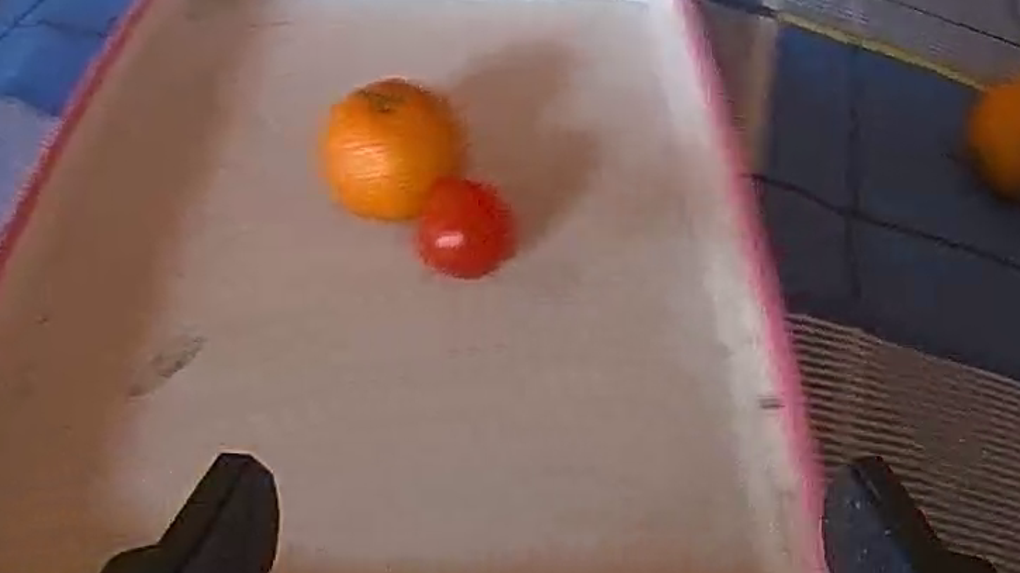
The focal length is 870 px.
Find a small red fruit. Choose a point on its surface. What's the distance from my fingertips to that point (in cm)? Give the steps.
Where the fingertips would meet: pixel (545, 454), depth ≈ 13.1 cm
Small red fruit: pixel (467, 228), depth ≈ 21.5 cm
Forward = object depth - fingertip depth = 21.5 - 13.1 = 8.4 cm
Right of the fingertips ≈ -1.9 cm
Down from the fingertips ≈ -3.5 cm
Distance = √(forward² + right² + down²) = √(8.4² + (-1.9)² + (-3.5)²) = 9.3 cm
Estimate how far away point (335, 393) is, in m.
0.201
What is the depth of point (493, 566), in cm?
17.3
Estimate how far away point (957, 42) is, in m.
0.356
